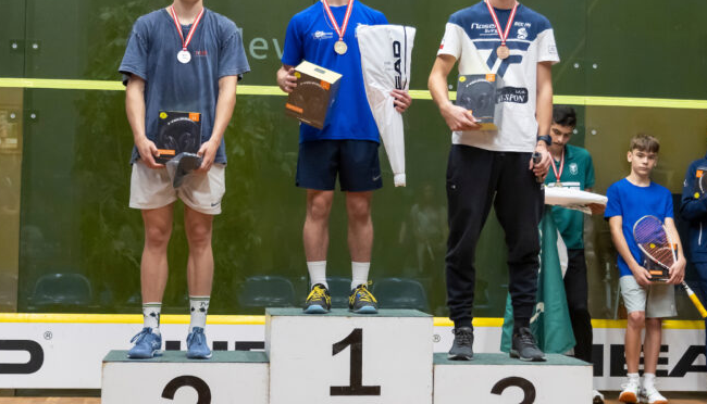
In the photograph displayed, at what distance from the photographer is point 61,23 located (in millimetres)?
5358

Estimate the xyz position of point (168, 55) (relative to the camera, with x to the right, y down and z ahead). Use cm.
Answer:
(-76, -60, 365)

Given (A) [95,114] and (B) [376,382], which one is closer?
(B) [376,382]

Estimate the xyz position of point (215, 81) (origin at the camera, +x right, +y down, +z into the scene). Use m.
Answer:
(-0.58, -0.51, 3.75)

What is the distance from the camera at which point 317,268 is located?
156 inches

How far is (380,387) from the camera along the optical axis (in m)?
3.61

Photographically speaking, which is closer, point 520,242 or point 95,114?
point 520,242

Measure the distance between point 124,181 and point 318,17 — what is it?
6.50 feet

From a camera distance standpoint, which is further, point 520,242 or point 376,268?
point 376,268

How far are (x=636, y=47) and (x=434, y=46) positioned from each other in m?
1.33

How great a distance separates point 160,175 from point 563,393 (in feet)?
6.16

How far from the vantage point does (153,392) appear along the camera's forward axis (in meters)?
3.45

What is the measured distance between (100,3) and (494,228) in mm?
2769

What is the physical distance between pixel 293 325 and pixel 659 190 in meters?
2.92

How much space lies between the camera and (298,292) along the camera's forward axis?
5432 millimetres

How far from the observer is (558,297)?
5010 mm

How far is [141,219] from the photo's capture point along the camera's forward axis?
5.32 metres

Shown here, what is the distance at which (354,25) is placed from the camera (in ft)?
12.9

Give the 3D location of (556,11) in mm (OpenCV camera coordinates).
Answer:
(1292, -1216, 5610)

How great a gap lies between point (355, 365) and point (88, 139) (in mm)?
2573

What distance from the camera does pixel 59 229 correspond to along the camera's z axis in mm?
5321
